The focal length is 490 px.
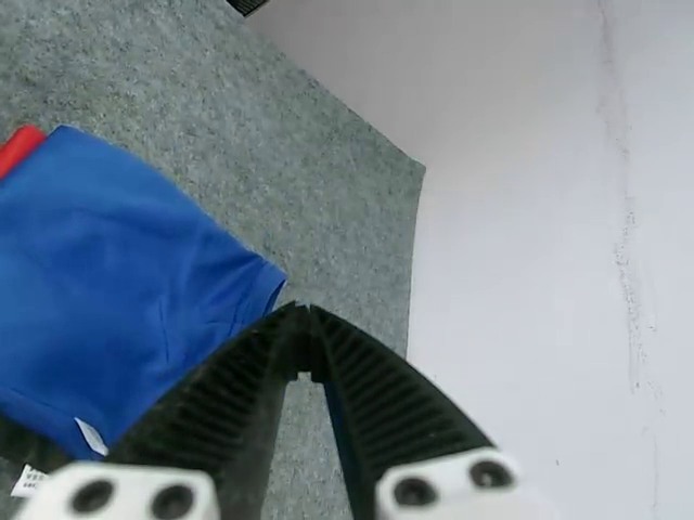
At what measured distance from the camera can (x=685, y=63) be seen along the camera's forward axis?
40.2 cm

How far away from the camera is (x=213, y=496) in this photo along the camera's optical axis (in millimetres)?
73

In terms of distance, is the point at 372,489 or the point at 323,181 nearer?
the point at 372,489

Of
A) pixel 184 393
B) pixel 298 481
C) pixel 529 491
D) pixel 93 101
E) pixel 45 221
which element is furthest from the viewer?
pixel 298 481

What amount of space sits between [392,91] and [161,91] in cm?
32.9

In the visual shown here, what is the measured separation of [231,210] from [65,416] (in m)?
0.193

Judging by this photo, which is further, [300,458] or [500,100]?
[500,100]

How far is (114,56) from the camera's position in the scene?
346 millimetres

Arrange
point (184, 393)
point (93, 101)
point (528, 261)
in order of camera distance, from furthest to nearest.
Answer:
point (528, 261)
point (93, 101)
point (184, 393)

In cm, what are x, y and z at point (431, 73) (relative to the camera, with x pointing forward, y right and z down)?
(58.2, 10.7, -21.3)

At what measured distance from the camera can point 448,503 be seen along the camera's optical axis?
0.073 m

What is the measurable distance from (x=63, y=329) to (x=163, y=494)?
0.692ft

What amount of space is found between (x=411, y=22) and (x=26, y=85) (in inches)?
18.38

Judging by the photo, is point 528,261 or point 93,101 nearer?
point 93,101

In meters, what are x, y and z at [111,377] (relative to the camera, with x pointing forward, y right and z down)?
(0.264, -0.122, 0.066)

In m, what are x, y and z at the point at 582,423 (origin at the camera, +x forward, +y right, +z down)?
(0.387, 0.190, 0.133)

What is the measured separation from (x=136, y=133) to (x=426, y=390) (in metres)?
0.315

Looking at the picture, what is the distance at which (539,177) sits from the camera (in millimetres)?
461

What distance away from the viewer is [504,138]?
49.5cm

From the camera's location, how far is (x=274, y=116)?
0.444 meters

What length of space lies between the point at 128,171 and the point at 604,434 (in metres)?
0.385

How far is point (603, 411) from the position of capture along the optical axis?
0.380m

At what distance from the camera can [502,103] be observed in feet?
1.664
